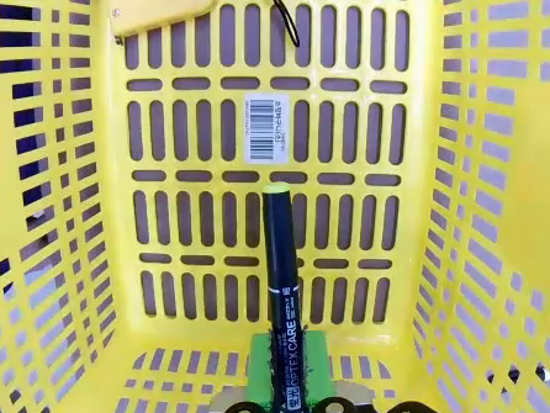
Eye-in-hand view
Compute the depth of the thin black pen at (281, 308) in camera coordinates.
0.126 m
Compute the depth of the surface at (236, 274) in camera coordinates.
0.276 m
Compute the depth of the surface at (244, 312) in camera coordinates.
0.284 m
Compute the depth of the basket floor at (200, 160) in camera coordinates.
0.256 m
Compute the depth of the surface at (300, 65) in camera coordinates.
0.240 m
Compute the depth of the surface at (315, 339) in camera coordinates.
0.141 m
